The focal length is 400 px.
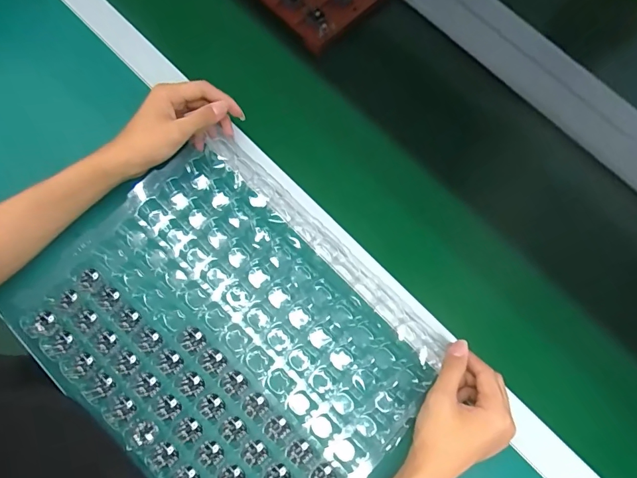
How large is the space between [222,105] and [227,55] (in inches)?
23.73

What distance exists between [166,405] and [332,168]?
0.62 metres

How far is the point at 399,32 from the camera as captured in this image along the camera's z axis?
2.121 ft

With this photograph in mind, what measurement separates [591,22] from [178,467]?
4.239 feet

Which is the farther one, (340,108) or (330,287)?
(340,108)

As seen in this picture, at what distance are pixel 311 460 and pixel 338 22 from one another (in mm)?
528

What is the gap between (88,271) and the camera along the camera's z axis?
0.39m

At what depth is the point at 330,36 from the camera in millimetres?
556

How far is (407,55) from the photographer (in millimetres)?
683

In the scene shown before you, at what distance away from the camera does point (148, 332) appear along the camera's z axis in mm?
386

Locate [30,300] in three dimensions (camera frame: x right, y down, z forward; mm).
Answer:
(-296, 63, 369)

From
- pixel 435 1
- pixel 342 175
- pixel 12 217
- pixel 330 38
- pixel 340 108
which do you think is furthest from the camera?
pixel 342 175

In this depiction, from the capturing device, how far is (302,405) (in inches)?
15.53

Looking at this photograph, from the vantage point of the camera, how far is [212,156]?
44.6 cm

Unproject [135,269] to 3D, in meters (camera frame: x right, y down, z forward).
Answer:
(-0.197, 0.034, 0.405)

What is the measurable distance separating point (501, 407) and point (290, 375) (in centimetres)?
19.5

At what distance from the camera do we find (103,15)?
0.52 metres

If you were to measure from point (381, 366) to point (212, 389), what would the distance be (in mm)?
179

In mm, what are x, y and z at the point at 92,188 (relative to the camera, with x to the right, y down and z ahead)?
(-239, -53, 400)

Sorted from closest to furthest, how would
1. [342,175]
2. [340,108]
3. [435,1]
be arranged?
[435,1] < [340,108] < [342,175]

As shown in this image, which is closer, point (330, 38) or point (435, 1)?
point (330, 38)

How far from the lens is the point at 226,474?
36.1cm

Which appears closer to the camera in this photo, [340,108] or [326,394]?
[326,394]
